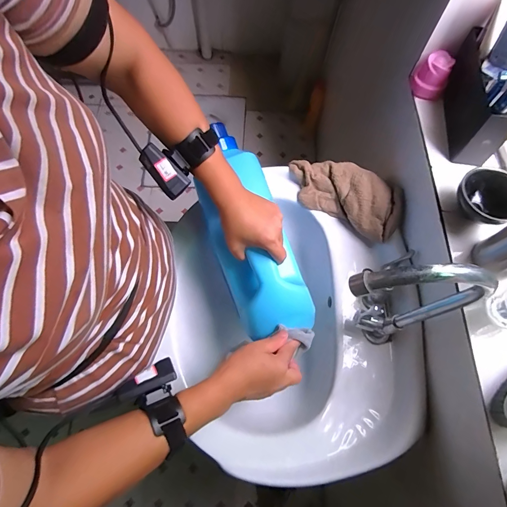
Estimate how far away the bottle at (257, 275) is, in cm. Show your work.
Opposite edges: (218, 121), (305, 347)
Real size ≈ 40.2 cm
Size in pixels = sqrt((305 - 218)^2 + (347 - 121)^2) = 242 px
Focal length ≈ 320 px
Distance = focal length * real size / size in pixels = 320 * 40.2 / 242 = 53.2 cm
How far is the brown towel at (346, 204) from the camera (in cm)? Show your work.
Opposite edges: (289, 164), (400, 222)
Real size ≈ 24.5 cm
Size in pixels = sqrt((400 - 289)^2 + (222 - 164)^2) = 125 px
Distance = focal length * real size / size in pixels = 320 * 24.5 / 125 = 62.7 cm
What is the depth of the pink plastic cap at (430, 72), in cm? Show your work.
Opposite edges: (441, 49), (421, 99)
Real size ≈ 9.2 cm
Size in pixels = sqrt((441 - 421)^2 + (99 - 49)^2) = 54 px
Distance = focal length * real size / size in pixels = 320 * 9.2 / 54 = 54.5 cm
